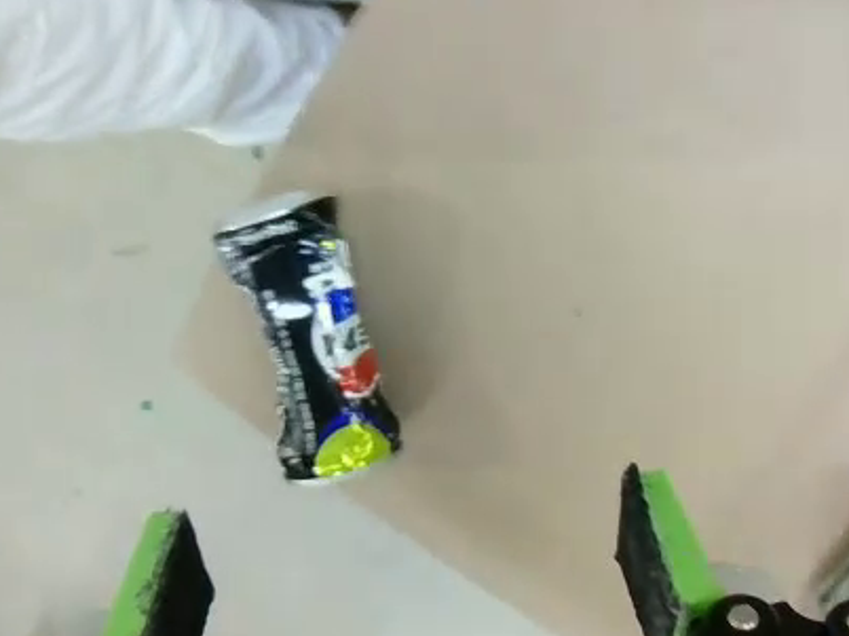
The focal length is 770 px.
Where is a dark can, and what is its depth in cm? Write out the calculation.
Pixel: (281, 250)
Edge pixels: (269, 201), (350, 474)
Apparent size = √((350 − 269)² + (474 − 201)²) = 285 px
True size ≈ 10.8 cm
Depth = focal length × true size ÷ apparent size = 770 × 10.8 ÷ 285 = 29.2 cm
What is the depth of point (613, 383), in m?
0.303
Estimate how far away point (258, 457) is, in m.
1.406
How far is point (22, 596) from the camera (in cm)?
171.1
